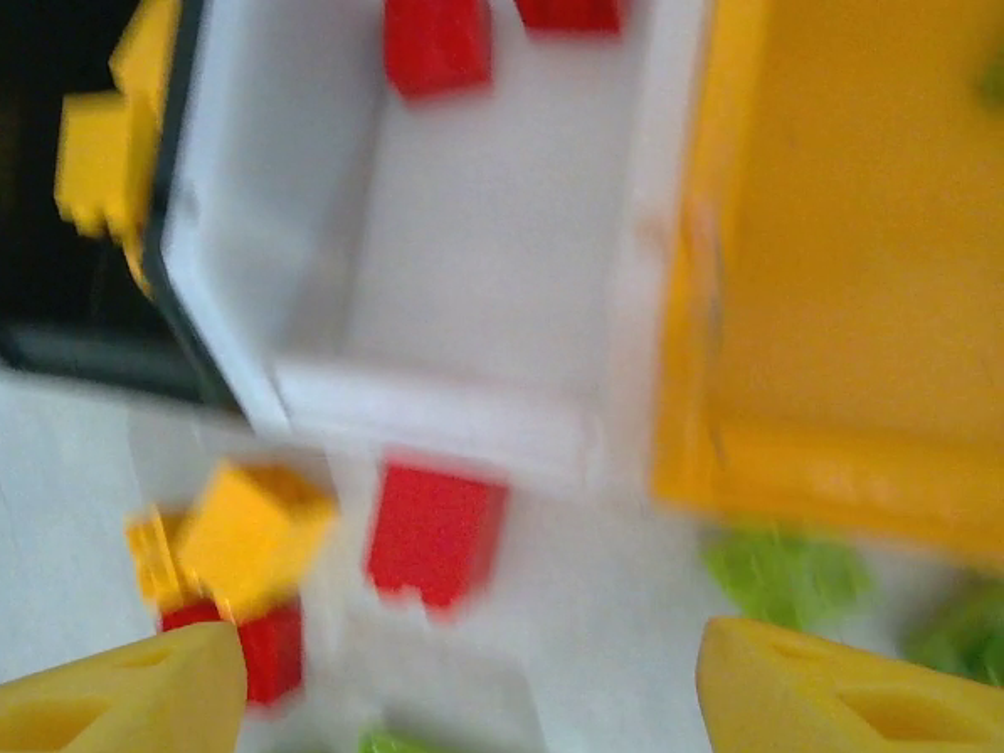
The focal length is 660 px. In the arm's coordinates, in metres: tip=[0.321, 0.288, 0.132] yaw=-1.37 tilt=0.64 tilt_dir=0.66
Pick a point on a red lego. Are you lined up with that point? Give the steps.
Red lego: at (438, 521)
Going straight down, the gripper lands at: (587, 555)
Offset right in the picture ≈ -0.037 m
Offset up in the picture ≈ 0.013 m
Picture right, in the arm's axes = (cos(yaw), sin(yaw)) = (cos(-1.37), sin(-1.37)) = (0.199, -0.980)
Picture up, in the arm's axes = (-sin(yaw), cos(yaw)) = (0.980, 0.199)
Move = offset right × picture right + offset up × picture up = -0.037 × (0.199, -0.980) + 0.013 × (0.980, 0.199) = (0.005, 0.039) m
Target = tip + move = (0.321, 0.288) + (0.005, 0.039) = (0.326, 0.327) m
Length of the move = √(0.005² + 0.039²) = 0.039 m
Lined up (within 0.02 m)? 0.039 ≥ 0.02, so no
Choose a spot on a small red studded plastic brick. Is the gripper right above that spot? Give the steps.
Small red studded plastic brick: at (273, 639)
Going straight down, the gripper lands at: (587, 555)
Offset right in the picture ≈ -0.102 m
Offset up in the picture ≈ -0.028 m
Picture right, in the arm's axes = (cos(yaw), sin(yaw)) = (cos(-1.37), sin(-1.37)) = (0.199, -0.980)
Picture up, in the arm's axes = (-sin(yaw), cos(yaw)) = (0.980, 0.199)
Move = offset right × picture right + offset up × picture up = -0.102 × (0.199, -0.980) + (-0.028) × (0.980, 0.199) = (-0.048, 0.094) m
Target = tip + move = (0.321, 0.288) + (-0.048, 0.094) = (0.273, 0.382) m
Length of the move = √((-0.048)² + 0.094²) = 0.106 m
Lined up (within 0.02 m)? 0.106 ≥ 0.02, so no
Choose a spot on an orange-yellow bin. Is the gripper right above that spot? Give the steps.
Orange-yellow bin: at (833, 385)
Going straight down, the gripper lands at: (587, 555)
Offset right in the picture ≈ 0.070 m
Offset up in the picture ≈ 0.048 m
Picture right, in the arm's axes = (cos(yaw), sin(yaw)) = (cos(-1.37), sin(-1.37)) = (0.199, -0.980)
Picture up, in the arm's axes = (-sin(yaw), cos(yaw)) = (0.980, 0.199)
Move = offset right × picture right + offset up × picture up = 0.070 × (0.199, -0.980) + 0.048 × (0.980, 0.199) = (0.061, -0.059) m
Target = tip + move = (0.321, 0.288) + (0.061, -0.059) = (0.382, 0.229) m
Length of the move = √(0.061² + (-0.059)²) = 0.085 m
Lined up (within 0.02 m)? 0.085 ≥ 0.02, so no
